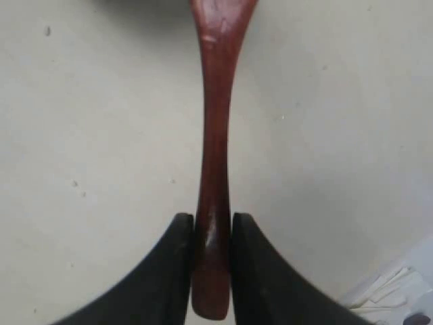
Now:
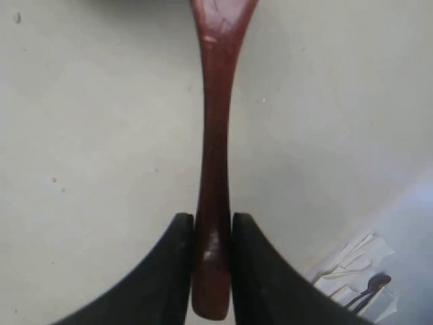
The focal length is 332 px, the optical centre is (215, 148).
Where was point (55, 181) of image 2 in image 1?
[76, 184]
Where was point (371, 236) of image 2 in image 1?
[406, 270]
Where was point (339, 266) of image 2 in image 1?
[369, 300]
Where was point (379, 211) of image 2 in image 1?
[414, 243]
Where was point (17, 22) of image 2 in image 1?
[47, 35]
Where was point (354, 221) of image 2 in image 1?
[386, 252]
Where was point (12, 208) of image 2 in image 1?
[35, 209]
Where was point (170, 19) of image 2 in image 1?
[188, 35]
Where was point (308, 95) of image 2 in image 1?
[331, 114]
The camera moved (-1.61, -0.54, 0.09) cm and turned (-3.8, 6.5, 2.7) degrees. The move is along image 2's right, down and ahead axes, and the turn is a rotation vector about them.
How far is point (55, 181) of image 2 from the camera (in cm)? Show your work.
Match in image 1: (76, 184)
Lens distortion: small
Without the rotation = (76, 184) rotated by (3.8, -6.5, -2.7) degrees = (32, 171)
Parallax in x = 32 - 55 = -23 px
Pixels from centre = 32 - 215 = -183 px
Depth = (focal length * move right - pixels from centre * move ahead) / parallax = (332 * (-1.61) - (-183) * 0.09) / (-23) = (-534.52 - (-16.47)) / (-23) = -518.05 / (-23) = 22.5 cm
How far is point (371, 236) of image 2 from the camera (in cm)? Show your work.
Match in image 1: (406, 270)
Lens distortion: small
Without the rotation = (406, 270) rotated by (3.8, -6.5, -2.7) degrees = (360, 232)
Parallax in x = 360 - 371 = -11 px
Pixels from centre = 360 - 215 = 145 px
Depth = (focal length * move right - pixels from centre * move ahead) / parallax = (332 * (-1.61) - 145 * 0.09) / (-11) = (-534.52 - 13.05) / (-11) = -547.57 / (-11) = 49.8 cm
